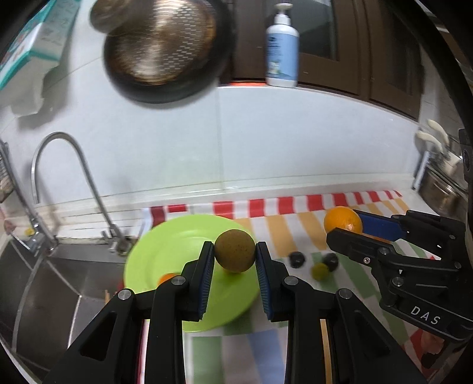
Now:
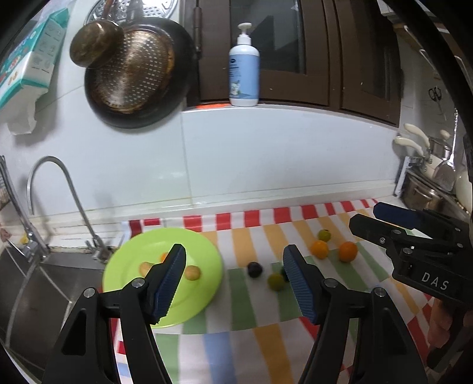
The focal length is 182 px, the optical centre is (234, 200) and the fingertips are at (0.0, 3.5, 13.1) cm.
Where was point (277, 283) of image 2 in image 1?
[320, 273]
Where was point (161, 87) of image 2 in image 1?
[199, 57]
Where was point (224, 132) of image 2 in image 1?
[262, 112]
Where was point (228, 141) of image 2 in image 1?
[265, 122]
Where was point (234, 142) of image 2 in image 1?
[271, 124]
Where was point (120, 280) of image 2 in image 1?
[145, 275]
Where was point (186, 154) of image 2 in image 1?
[220, 134]
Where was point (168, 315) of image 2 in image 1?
[208, 315]
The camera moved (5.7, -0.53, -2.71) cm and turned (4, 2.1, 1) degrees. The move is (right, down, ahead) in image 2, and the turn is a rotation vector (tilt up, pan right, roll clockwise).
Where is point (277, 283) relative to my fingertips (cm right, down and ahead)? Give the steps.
Match in image 1: (320, 273)
Lens distortion: too large to triangulate
Depth by eye ≈ 25.3 cm
Right of the camera ≈ 6.5 cm
Down from the camera ≈ 12.7 cm
From the fingertips = (right, down, depth) - fingertips = (6.5, 12.7, 25.3) - (0.0, 3.5, 13.1) = (6.5, 9.2, 12.2) cm
Between the fingers? no
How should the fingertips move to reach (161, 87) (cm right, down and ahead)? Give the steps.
Match in image 1: (199, 57)
Lens distortion: too large to triangulate
Depth by eye ≈ 23.6 cm
Right of the camera ≈ -11.8 cm
Down from the camera ≈ -18.3 cm
From the fingertips = (right, down, depth) - fingertips = (-11.8, -18.3, 23.6) - (0.0, 3.5, 13.1) = (-11.8, -21.8, 10.5) cm
Between the fingers? no
